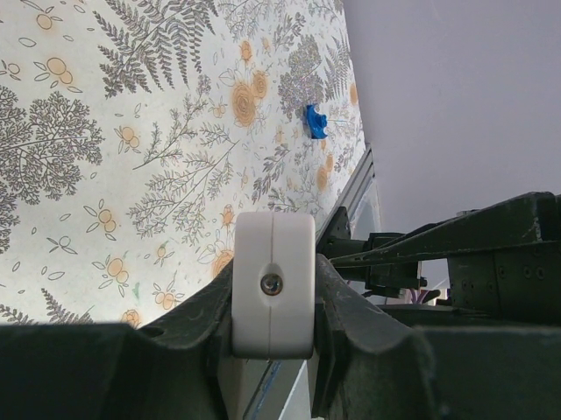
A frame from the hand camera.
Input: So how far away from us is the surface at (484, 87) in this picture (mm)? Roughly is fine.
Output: 646 mm
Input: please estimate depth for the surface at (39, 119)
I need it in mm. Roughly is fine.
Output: 217 mm
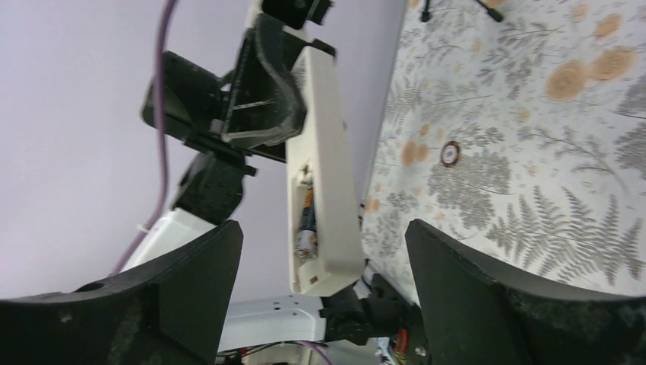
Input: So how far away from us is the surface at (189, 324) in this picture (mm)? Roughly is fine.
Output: 92 mm
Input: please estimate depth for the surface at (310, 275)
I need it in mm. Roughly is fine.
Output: 139 mm
